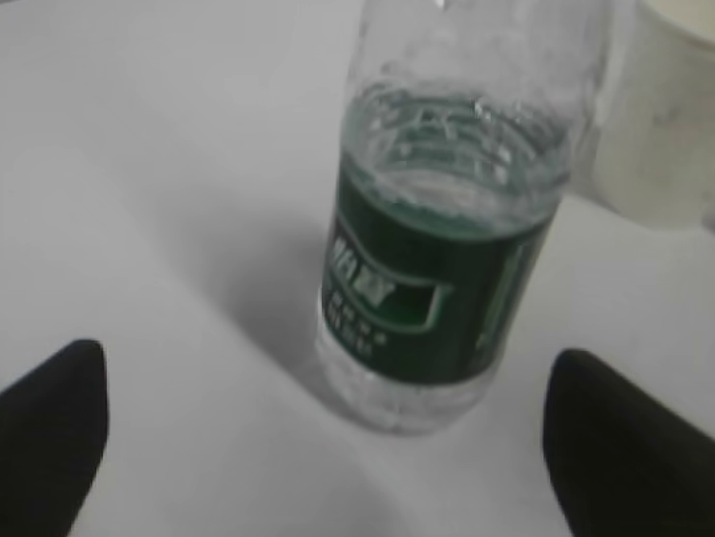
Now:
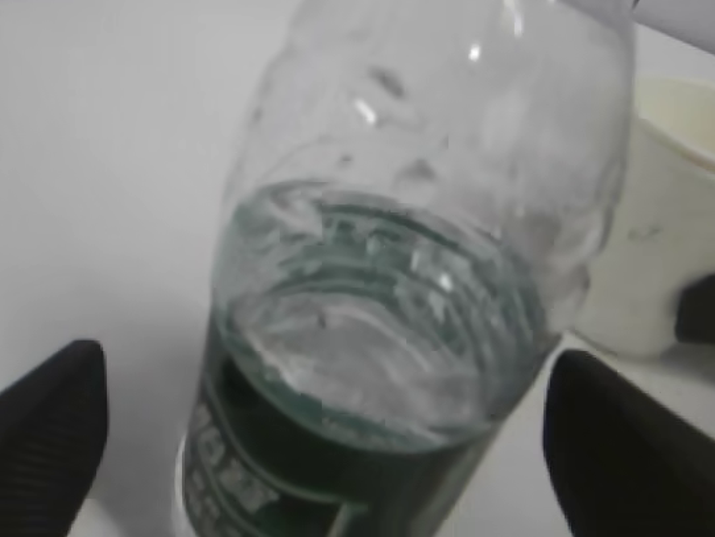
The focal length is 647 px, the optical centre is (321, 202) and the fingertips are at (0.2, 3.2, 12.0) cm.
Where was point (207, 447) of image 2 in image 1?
[343, 269]
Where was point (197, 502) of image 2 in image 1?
[337, 316]
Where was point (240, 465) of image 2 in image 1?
[368, 269]
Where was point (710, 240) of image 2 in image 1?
out of view
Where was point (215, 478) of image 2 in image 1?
[350, 288]
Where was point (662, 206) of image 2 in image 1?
[675, 89]
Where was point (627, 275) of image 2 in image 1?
[654, 156]
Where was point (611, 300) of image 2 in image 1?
[643, 180]
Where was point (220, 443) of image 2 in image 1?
[353, 260]
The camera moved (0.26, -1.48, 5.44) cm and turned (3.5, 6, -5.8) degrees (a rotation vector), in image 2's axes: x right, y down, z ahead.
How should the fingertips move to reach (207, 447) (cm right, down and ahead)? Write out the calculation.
In image 1: (343, 269)
Lens distortion: small
Without the rotation = (343, 269) rotated by (-3.5, -6, 5.8) degrees = (266, 308)
Disparity in y = 308 - 447 = -139 px
Pixels from centre = 308 - 202 = 106 px
Depth = (focal length * move down - pixels from centre * move ahead) / disparity = (647 * (-1.48) - 106 * 5.44) / (-139) = (-957.56 - 576.64) / (-139) = -1534.2 / (-139) = 11.0 cm
Right of the camera = (x - centre x) * depth / focal length = (207 - 321) * 11.0 / 647 = -1.9 cm
Down from the camera = (y - centre y) * depth / focal length = (447 - 202) * 11.0 / 647 = 4.2 cm
From the fingertips = (right, down, depth) - fingertips = (-1.9, 4.2, 11.0) - (0.2, 3.2, 12.0) = (-2.1, 1.0, -1.0) cm
Would the fingertips close on that exact spot? maybe
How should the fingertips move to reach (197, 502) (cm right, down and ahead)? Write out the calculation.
In image 1: (337, 316)
Lens distortion: small
Without the rotation = (337, 316) rotated by (-3.5, -6, 5.8) degrees = (255, 355)
Disparity in y = 355 - 502 = -147 px
Pixels from centre = 355 - 202 = 153 px
Depth = (focal length * move down - pixels from centre * move ahead) / disparity = (647 * (-1.48) - 153 * 5.44) / (-147) = (-957.56 - 832.32) / (-147) = -1789.88 / (-147) = 12.2 cm
Right of the camera = (x - centre x) * depth / focal length = (197 - 321) * 12.2 / 647 = -2.3 cm
Down from the camera = (y - centre y) * depth / focal length = (502 - 202) * 12.2 / 647 = 5.7 cm
From the fingertips = (right, down, depth) - fingertips = (-2.3, 5.7, 12.2) - (0.2, 3.2, 12.0) = (-2.5, 2.5, 0.2) cm
Would the fingertips close on that exact spot? no
